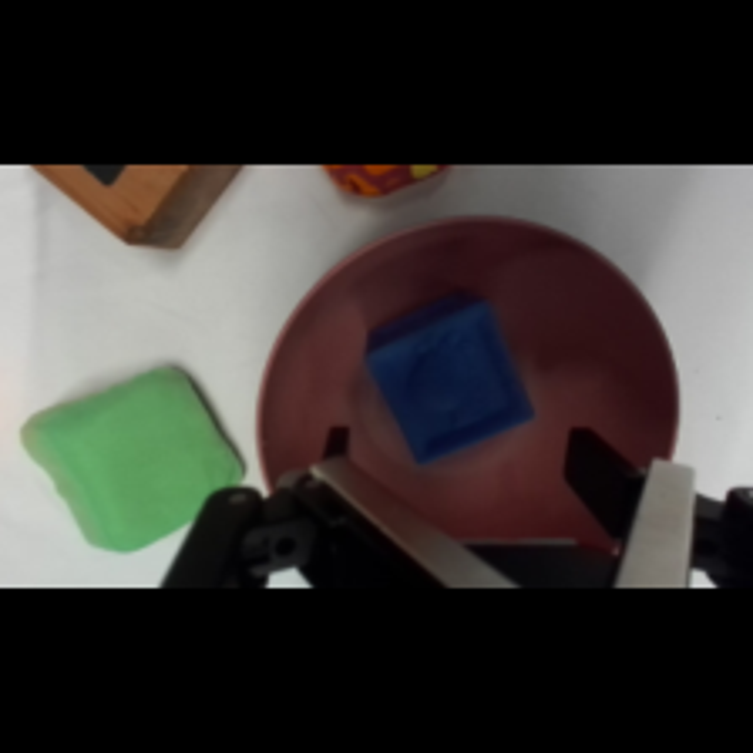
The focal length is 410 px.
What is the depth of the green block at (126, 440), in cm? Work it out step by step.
Physical size: about 7.9 cm
Endpoints: (95, 389), (179, 527)
Size in pixels = sqrt((179 - 95)^2 + (527 - 389)^2) = 162 px
Distance = focal length * physical size / size in pixels = 410 * 7.9 / 162 = 20.0 cm
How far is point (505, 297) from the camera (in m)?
0.203
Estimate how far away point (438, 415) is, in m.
0.172
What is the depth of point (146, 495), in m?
0.199
